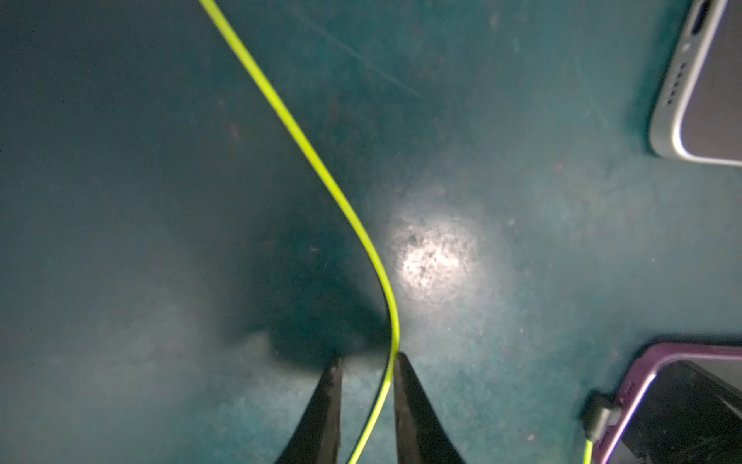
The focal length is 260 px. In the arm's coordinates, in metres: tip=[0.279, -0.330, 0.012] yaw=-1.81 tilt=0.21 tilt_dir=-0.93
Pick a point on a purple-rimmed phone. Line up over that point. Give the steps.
Purple-rimmed phone: pixel (663, 353)
Going straight down, the gripper lands at: (365, 363)
Gap right in the picture ≈ 0.129 m
Gap up in the picture ≈ -0.008 m, after correcting for the viewing angle (in raw pixels, the point is above the landing spot)
Picture right, in the arm's axes = (cos(yaw), sin(yaw)) = (cos(-1.81), sin(-1.81)) = (-0.237, -0.972)
Picture up, in the arm's axes = (-sin(yaw), cos(yaw)) = (0.972, -0.237)
Move = gap right × picture right + gap up × picture up = 0.129 × (-0.237, -0.972) + (-0.008) × (0.972, -0.237) = (-0.038, -0.123) m
Goal = tip + move = (0.279, -0.330) + (-0.038, -0.123) = (0.241, -0.453) m
Distance to move = √((-0.038)² + (-0.123)²) = 0.129 m
Lined up to begin with (within 0.02 m)? 0.129 ≥ 0.02, so no
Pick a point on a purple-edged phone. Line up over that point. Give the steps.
Purple-edged phone: pixel (668, 376)
Going straight down, the gripper lands at: (365, 363)
Gap right in the picture ≈ 0.136 m
Gap up in the picture ≈ -0.019 m
Picture right, in the arm's axes = (cos(yaw), sin(yaw)) = (cos(-1.81), sin(-1.81)) = (-0.237, -0.972)
Picture up, in the arm's axes = (-sin(yaw), cos(yaw)) = (0.972, -0.237)
Move = gap right × picture right + gap up × picture up = 0.136 × (-0.237, -0.972) + (-0.019) × (0.972, -0.237) = (-0.051, -0.128) m
Goal = tip + move = (0.279, -0.330) + (-0.051, -0.128) = (0.228, -0.458) m
Distance to move = √((-0.051)² + (-0.128)²) = 0.138 m
Lined up to begin with (within 0.02 m)? 0.138 ≥ 0.02, so no
